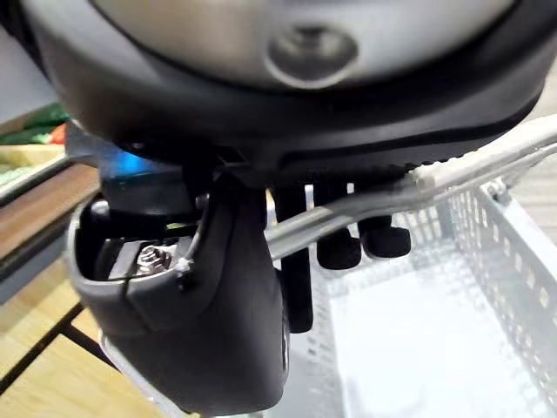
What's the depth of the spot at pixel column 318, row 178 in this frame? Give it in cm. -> 7.2
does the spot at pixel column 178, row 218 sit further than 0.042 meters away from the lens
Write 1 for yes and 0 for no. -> 1
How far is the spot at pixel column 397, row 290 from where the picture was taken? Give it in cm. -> 38.7
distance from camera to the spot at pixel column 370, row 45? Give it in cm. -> 4.2
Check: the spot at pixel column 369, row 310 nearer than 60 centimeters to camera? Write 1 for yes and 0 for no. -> 1
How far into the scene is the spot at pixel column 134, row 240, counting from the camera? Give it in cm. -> 6.2
